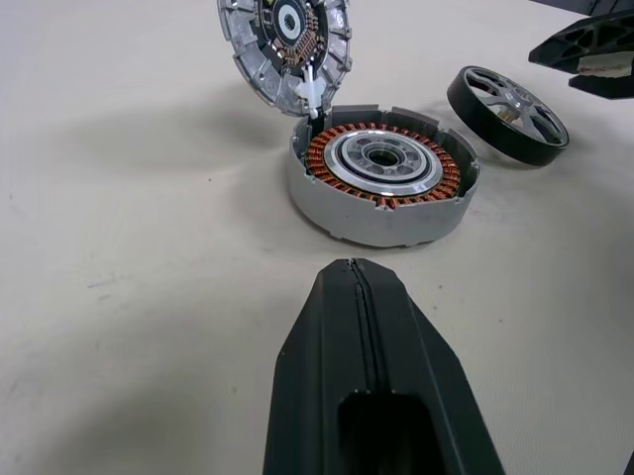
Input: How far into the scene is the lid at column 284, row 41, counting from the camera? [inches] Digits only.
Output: 7.6
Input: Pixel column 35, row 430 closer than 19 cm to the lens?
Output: Yep.
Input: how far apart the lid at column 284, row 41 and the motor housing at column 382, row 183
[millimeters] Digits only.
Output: 89
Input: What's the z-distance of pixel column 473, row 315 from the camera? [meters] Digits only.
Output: 0.152
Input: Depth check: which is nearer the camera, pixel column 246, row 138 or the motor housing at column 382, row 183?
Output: motor housing at column 382, row 183
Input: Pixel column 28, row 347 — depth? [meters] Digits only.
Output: 0.126
